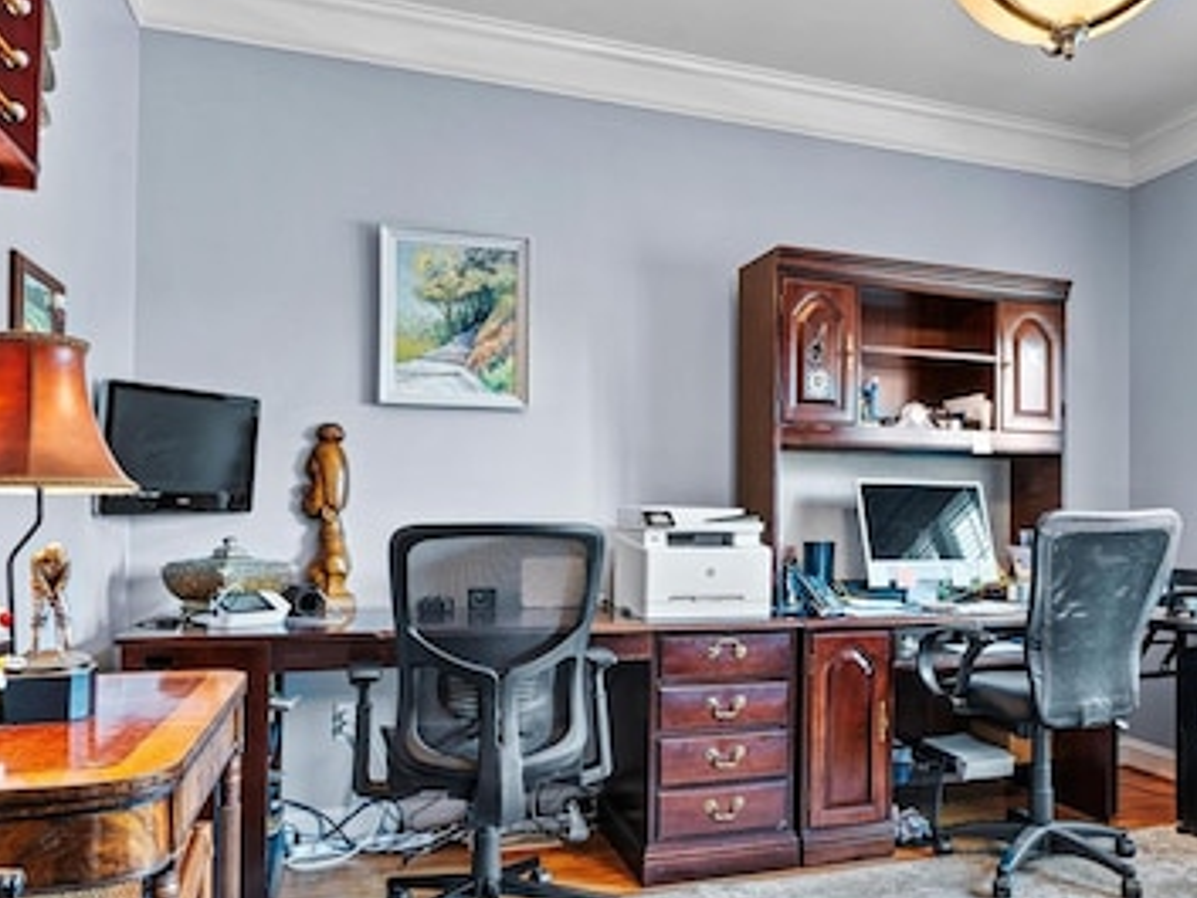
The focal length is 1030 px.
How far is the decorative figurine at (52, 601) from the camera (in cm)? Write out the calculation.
Edges: (50, 542), (49, 660)
Physical size ~ 20.2 cm
Apparent size = sqrt((50 - 49)**2 + (660 - 542)**2) = 118 px
Depth = focal length * physical size / apparent size = 1030 * 20.2 / 118 = 176.3 cm
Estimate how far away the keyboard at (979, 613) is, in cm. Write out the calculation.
Edges: (920, 611), (1027, 615)
Physical size ~ 36.4 cm
Apparent size = sqrt((1027 - 920)**2 + (615 - 611)**2) = 107 px
Depth = focal length * physical size / apparent size = 1030 * 36.4 / 107 = 350.4 cm
